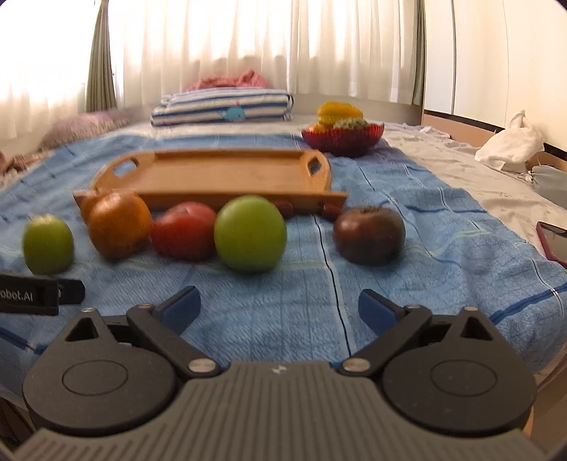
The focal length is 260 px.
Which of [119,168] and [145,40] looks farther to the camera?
[145,40]

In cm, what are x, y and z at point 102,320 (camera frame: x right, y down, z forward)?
(-5.9, 3.1, 6.9)

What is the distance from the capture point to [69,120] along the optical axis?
1.074 meters

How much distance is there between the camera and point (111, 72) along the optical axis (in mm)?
1381

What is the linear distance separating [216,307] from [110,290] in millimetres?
92

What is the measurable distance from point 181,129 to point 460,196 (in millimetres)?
1065

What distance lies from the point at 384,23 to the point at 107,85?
1998 mm

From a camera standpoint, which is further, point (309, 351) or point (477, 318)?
point (309, 351)

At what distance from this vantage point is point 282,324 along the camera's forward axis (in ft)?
0.504

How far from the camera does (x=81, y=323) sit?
65 millimetres

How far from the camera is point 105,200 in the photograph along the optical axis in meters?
0.212

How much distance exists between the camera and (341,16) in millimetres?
1346

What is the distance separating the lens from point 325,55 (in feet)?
4.918

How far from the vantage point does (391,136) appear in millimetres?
901

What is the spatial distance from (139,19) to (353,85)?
64.65 inches

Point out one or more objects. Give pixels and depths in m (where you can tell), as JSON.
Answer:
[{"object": "red tomato", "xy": [184, 231], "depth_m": 0.207}, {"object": "empty wooden tray", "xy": [220, 174], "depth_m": 0.419}, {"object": "phone", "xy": [555, 245]}, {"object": "white bag", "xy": [510, 144]}, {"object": "green apple", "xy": [48, 245]}, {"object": "red bowl", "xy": [344, 140], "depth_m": 0.582}]

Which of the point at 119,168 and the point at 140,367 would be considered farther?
the point at 119,168

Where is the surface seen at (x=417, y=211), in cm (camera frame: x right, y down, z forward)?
(18.0, -1.8, 31.3)
